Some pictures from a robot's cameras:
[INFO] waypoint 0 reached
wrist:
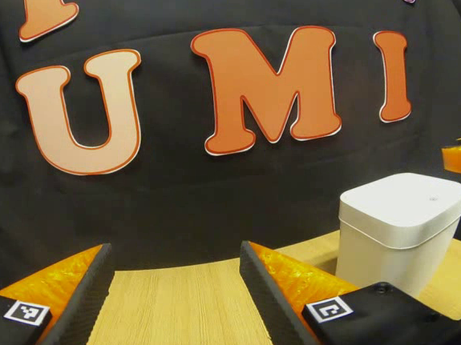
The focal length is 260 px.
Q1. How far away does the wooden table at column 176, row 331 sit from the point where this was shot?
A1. 41.2 cm.

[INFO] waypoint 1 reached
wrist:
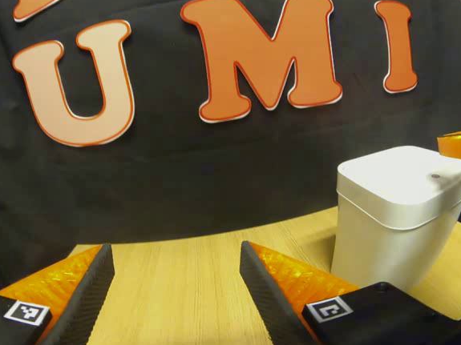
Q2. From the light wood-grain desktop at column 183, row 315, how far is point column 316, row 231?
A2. 40.0 cm.

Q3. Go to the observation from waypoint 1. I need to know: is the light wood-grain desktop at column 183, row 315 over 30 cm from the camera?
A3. Yes.

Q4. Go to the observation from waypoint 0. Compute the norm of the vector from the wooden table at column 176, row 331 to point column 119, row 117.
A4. 52.1 cm.

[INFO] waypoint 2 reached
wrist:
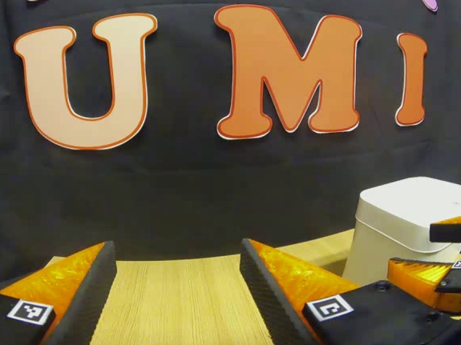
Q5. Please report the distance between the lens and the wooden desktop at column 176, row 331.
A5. 40.0 cm.

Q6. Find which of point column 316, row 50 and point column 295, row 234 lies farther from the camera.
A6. Point column 295, row 234.

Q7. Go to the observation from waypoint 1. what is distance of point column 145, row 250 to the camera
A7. 62.9 cm.

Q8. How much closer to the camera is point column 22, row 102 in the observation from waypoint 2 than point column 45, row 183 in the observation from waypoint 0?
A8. 9.6 cm.

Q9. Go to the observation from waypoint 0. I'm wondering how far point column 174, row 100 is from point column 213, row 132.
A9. 11.2 cm.

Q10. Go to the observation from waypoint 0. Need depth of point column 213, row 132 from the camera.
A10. 54.1 cm.

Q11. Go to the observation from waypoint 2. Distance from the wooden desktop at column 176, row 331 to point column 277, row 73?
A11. 61.4 cm.

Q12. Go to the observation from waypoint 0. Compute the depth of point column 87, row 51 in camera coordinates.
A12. 43.2 cm.

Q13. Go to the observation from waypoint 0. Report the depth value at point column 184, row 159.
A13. 54.8 cm.

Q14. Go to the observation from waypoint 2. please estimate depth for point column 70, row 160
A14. 45.7 cm.

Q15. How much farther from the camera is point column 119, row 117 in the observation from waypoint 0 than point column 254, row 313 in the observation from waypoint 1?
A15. 7.9 cm.

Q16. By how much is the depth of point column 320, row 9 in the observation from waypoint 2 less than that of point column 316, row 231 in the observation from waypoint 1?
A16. 17.9 cm.

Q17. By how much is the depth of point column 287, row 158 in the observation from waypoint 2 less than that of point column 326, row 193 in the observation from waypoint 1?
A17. 12.3 cm.

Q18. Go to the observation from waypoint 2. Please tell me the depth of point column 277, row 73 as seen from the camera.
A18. 48.8 cm.

